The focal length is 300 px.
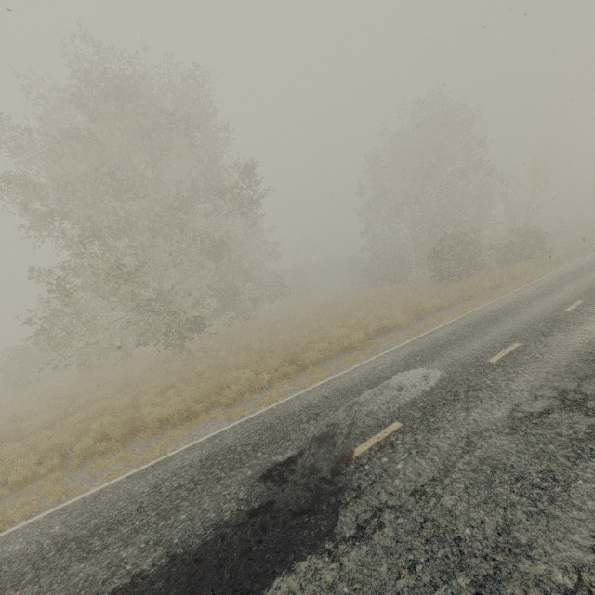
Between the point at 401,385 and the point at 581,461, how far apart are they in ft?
12.0

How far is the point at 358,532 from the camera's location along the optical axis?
3660 millimetres

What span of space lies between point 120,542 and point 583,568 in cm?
568

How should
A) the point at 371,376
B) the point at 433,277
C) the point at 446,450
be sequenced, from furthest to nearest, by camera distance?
1. the point at 433,277
2. the point at 371,376
3. the point at 446,450

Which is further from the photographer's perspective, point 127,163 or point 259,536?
point 127,163

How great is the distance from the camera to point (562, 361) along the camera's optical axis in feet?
22.0

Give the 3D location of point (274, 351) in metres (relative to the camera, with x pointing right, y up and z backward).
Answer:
(-1.19, -2.84, -15.54)

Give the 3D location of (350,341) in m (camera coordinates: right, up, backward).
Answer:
(2.21, -1.86, -12.54)

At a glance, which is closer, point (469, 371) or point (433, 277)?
point (469, 371)

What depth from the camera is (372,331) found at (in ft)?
47.2

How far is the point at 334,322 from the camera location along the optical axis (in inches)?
736

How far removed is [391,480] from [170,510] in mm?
3584

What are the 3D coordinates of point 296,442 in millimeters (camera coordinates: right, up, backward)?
(-28, -2919, -6008)

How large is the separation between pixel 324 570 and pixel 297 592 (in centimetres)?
36

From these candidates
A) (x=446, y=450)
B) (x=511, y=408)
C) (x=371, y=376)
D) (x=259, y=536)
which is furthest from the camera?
(x=371, y=376)

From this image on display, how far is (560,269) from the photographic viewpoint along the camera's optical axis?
61.9 ft

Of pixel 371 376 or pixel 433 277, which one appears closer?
pixel 371 376

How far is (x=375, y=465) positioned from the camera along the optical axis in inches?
187

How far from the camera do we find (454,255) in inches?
889

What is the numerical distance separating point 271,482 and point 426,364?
5.42 metres

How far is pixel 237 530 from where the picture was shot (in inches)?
162

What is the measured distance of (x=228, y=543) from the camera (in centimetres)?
393

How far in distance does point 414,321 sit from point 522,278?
35.0 ft
